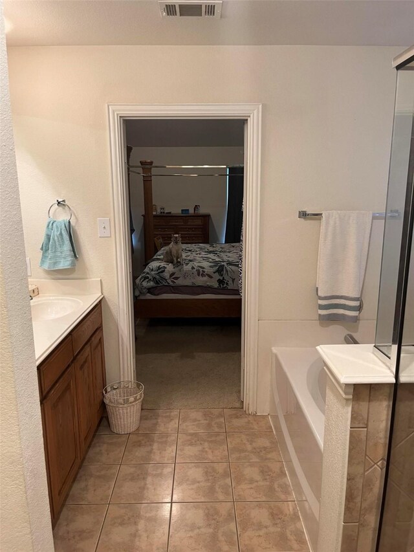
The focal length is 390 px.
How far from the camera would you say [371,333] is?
2654 millimetres

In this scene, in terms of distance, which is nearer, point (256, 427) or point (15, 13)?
point (15, 13)

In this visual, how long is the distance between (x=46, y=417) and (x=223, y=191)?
5828mm

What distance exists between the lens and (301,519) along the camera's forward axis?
1.87m

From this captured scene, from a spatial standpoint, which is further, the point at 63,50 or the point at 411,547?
the point at 63,50

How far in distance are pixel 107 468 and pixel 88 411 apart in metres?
0.33

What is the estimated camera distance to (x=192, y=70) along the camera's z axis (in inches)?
91.7

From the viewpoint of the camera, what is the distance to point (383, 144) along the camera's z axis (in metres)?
2.42

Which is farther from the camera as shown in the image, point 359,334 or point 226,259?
point 226,259

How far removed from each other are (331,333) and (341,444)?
1.49 meters

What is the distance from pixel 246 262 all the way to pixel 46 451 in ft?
5.04

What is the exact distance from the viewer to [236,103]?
7.73 ft

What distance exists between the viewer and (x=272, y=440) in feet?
8.12

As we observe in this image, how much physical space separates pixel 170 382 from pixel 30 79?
91.6 inches

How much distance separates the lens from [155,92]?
2.36 metres

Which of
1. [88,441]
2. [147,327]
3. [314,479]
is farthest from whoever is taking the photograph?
[147,327]

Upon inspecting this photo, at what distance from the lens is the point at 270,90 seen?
2355 mm

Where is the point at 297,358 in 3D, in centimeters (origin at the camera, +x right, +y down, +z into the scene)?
(57, 52, 250)

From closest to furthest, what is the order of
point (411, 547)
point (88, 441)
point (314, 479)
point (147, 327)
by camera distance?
1. point (411, 547)
2. point (314, 479)
3. point (88, 441)
4. point (147, 327)

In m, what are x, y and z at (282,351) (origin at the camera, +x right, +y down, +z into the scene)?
(0.49, 0.50, 2.59)

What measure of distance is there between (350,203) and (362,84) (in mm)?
698

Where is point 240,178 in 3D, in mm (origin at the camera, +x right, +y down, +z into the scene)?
(565, -1645, 6695)

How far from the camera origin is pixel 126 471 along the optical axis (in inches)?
86.7
